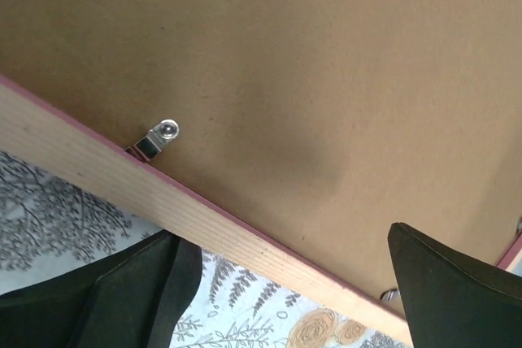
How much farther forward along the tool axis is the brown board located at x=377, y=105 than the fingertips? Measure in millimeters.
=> Looks like 69 millimeters.
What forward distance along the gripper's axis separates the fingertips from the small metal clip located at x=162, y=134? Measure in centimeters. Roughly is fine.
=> I'd say 2 centimeters.
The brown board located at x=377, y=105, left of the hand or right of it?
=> My answer: right.
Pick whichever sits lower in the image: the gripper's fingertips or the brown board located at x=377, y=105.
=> In the image, the gripper's fingertips appear lower than the brown board located at x=377, y=105.
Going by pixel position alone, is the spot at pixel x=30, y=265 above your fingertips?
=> No.
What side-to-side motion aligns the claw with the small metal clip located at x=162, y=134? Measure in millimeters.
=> From here, 49 millimeters to the left.
